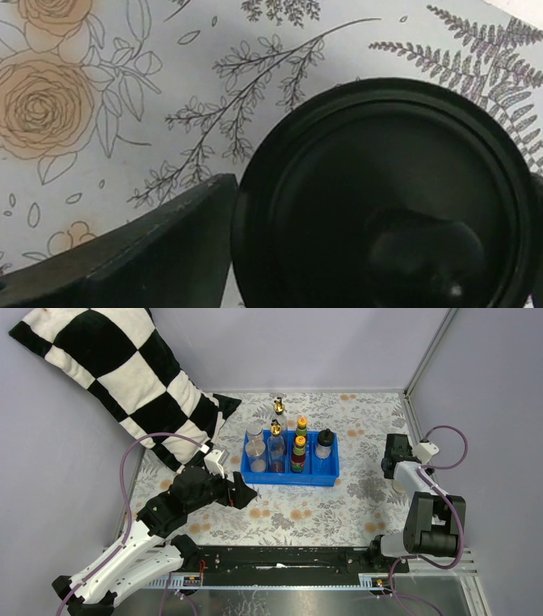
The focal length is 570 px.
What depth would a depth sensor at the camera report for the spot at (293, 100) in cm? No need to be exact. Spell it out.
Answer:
twenty-two centimetres
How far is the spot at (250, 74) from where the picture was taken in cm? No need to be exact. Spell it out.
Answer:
twenty-two centimetres
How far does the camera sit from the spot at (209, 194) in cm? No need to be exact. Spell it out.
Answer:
thirteen centimetres
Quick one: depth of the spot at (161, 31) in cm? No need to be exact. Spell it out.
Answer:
twenty-two centimetres
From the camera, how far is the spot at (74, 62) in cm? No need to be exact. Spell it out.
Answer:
twenty-two centimetres
